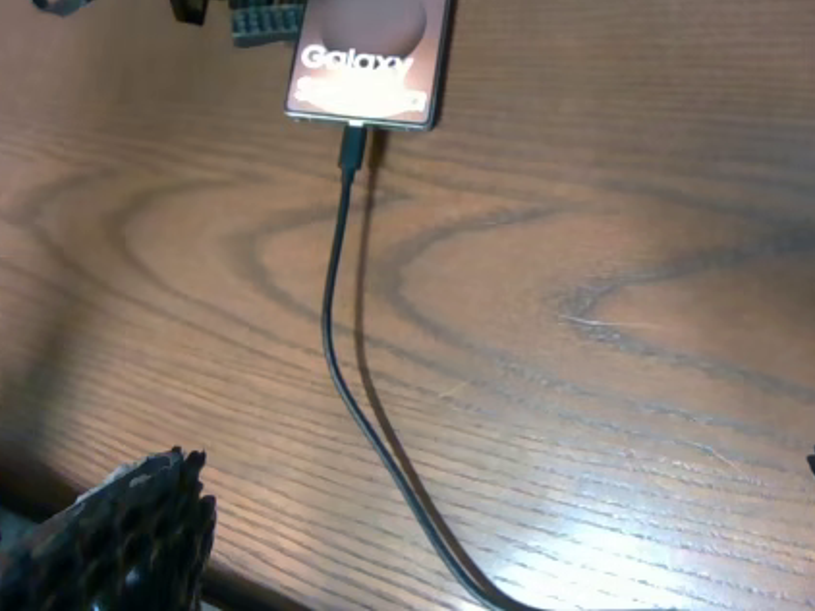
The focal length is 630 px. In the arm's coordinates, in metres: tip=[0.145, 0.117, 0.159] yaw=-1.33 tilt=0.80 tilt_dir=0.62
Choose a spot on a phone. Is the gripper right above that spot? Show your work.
Phone: pixel (369, 57)
Where the gripper would land: (643, 469)
Error right in the picture ≈ -0.127 m
Error up in the picture ≈ 0.206 m
Picture right, in the arm's axes = (cos(yaw), sin(yaw)) = (cos(-1.33), sin(-1.33)) = (0.238, -0.971)
Picture up, in the arm's axes = (-sin(yaw), cos(yaw)) = (0.971, 0.238)
Move = error right * picture right + error up * picture up = -0.127 * (0.238, -0.971) + 0.206 * (0.971, 0.238) = (0.170, 0.172) m
Goal = tip + move = (0.145, 0.117) + (0.170, 0.172) = (0.315, 0.289) m
Distance to move = sqrt(0.170^2 + 0.172^2) = 0.242 m
Lined up (within 0.02 m)? 0.242 >= 0.02, so no
